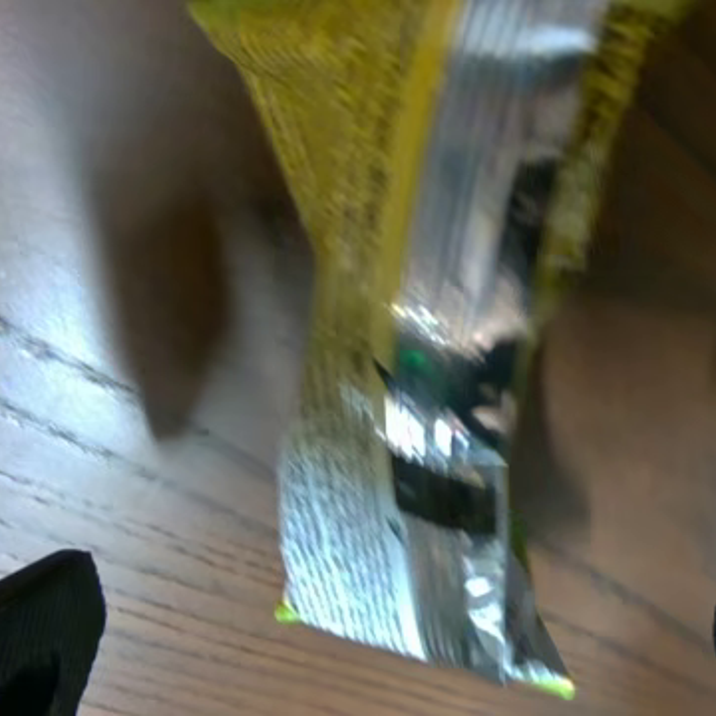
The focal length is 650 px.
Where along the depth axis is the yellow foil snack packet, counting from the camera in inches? 2.4
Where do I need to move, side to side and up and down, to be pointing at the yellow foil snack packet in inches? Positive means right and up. 0.2, 2.6
